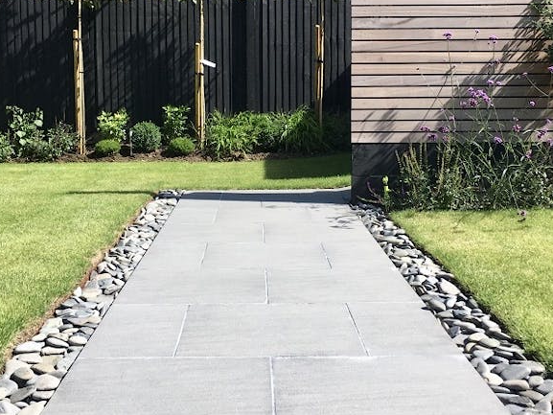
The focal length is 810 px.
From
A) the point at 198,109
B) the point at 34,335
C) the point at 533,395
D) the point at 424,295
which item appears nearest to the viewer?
the point at 533,395

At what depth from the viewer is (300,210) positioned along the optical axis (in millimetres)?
7153

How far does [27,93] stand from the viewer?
11472mm

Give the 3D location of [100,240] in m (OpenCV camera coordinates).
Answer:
(-1.21, 0.22, 5.57)

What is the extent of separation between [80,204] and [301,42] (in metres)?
5.56

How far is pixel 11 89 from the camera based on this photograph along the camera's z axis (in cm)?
1146

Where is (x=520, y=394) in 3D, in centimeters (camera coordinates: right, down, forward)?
(87, 66, 295)

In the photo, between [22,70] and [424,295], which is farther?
[22,70]

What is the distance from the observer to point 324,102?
38.6 ft

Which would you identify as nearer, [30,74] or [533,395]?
[533,395]

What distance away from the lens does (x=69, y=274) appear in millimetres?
4564

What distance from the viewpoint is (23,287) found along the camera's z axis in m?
4.28

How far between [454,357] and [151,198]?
4.83 m

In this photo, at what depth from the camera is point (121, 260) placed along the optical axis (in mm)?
5167

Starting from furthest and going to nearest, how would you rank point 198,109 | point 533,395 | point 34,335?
point 198,109 → point 34,335 → point 533,395

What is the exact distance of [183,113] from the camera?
11.5 metres

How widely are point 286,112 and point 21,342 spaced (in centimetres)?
855

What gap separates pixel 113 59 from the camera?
11585 mm

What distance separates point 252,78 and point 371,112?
4.73 m

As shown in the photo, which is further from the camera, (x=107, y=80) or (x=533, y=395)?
(x=107, y=80)

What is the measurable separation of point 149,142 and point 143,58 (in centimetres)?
131

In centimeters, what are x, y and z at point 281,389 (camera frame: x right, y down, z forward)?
(2, 66, 299)

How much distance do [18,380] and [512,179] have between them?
15.8ft
